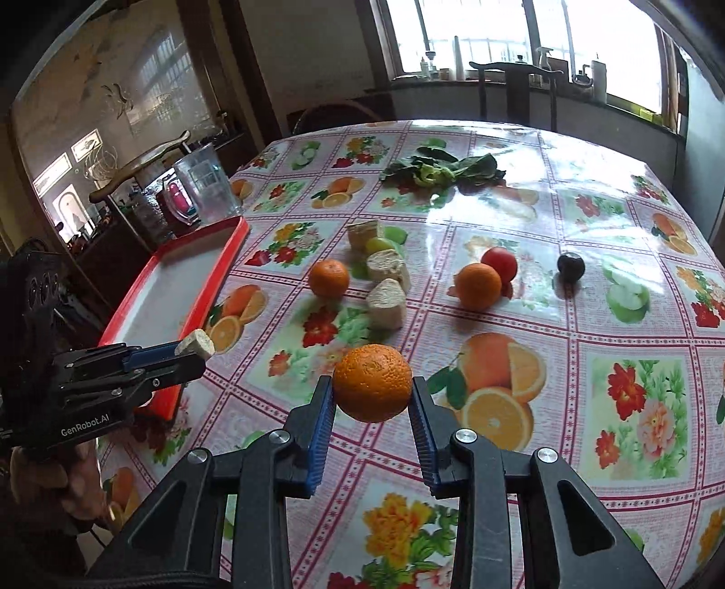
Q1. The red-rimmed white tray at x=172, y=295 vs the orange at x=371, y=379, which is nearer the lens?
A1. The orange

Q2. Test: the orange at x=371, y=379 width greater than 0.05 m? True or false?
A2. False

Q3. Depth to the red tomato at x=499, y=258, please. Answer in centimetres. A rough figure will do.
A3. 21 cm

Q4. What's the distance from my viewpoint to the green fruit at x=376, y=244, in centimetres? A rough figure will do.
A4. 26 cm

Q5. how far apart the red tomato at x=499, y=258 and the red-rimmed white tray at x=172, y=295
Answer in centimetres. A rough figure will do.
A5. 40 cm

